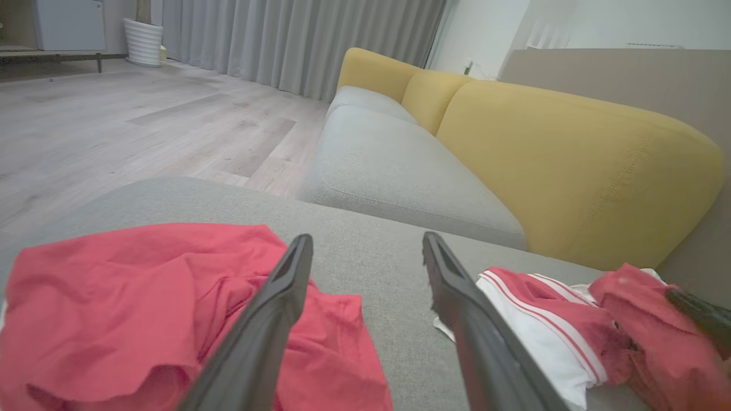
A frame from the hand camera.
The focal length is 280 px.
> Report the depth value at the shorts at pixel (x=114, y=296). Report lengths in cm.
18.6
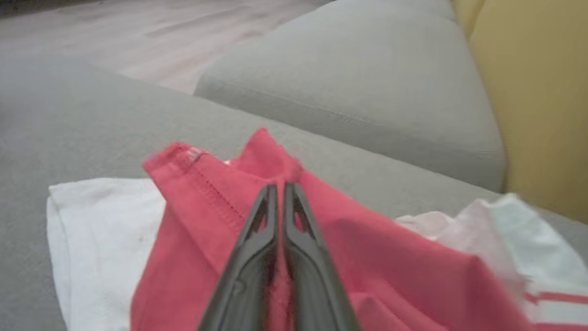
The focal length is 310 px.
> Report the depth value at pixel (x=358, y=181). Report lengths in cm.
28.9
